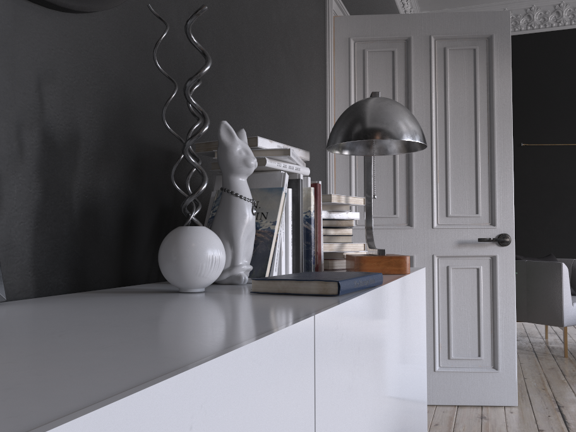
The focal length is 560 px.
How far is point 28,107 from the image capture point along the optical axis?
1153 mm

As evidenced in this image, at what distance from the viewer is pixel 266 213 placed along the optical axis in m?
1.46

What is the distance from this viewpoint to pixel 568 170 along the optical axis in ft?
21.8

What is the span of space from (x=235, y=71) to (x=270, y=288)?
4.06ft

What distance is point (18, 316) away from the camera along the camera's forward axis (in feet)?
2.60

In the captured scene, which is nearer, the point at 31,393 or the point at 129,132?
the point at 31,393

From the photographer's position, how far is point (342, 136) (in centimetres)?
173

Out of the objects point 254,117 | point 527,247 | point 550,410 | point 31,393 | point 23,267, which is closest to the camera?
point 31,393

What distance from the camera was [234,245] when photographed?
4.35ft

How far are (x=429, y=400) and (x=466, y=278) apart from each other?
2.50ft

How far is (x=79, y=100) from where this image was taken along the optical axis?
1.30 metres

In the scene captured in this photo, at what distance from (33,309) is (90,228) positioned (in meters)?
0.47

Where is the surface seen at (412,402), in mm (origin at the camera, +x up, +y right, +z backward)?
(-578, 388, -1729)

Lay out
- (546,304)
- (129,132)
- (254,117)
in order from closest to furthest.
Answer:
(129,132) → (254,117) → (546,304)

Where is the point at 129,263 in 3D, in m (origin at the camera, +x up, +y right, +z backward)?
(-0.12, -0.41, -1.46)

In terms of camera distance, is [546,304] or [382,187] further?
[546,304]

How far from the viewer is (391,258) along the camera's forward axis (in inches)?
67.2

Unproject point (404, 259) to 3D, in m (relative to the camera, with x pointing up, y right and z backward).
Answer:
(-0.13, 0.36, -1.71)

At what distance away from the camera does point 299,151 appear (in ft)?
5.69

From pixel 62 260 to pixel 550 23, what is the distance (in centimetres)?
701

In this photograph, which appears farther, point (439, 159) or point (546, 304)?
point (546, 304)

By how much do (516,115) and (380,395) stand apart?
6.42 meters

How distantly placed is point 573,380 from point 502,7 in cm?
480
